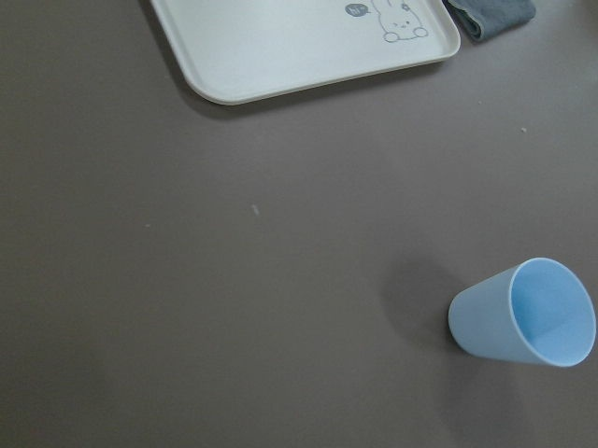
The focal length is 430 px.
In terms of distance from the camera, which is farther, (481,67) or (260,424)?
(481,67)

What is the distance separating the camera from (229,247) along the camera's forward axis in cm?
32.4

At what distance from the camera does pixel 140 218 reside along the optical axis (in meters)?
0.309

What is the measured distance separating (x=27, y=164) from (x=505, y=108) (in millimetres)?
455

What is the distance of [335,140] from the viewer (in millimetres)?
386

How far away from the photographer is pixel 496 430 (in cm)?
34.8

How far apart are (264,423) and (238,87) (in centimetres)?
26.2

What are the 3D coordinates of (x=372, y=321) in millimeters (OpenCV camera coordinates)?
(57, 75, 343)

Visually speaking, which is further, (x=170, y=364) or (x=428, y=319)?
(x=428, y=319)

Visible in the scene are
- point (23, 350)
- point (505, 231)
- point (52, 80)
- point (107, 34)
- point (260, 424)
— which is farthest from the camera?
point (505, 231)

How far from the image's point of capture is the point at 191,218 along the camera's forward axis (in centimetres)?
32.1

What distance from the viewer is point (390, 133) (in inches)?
16.08

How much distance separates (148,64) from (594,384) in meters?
0.481

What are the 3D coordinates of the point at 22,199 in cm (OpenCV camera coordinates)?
(-18.3, -1.8, 28.8)

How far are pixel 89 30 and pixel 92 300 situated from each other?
213 mm

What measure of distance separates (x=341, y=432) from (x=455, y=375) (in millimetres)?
109

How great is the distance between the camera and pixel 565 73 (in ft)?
1.738

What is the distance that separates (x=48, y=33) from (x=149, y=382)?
0.270m

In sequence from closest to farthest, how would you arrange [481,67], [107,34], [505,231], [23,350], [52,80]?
1. [23,350]
2. [52,80]
3. [107,34]
4. [505,231]
5. [481,67]

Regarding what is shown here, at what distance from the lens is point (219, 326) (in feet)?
0.996

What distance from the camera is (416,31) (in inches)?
18.19

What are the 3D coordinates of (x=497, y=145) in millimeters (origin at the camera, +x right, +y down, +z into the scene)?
(206, -85, 451)

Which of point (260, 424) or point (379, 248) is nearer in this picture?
point (260, 424)
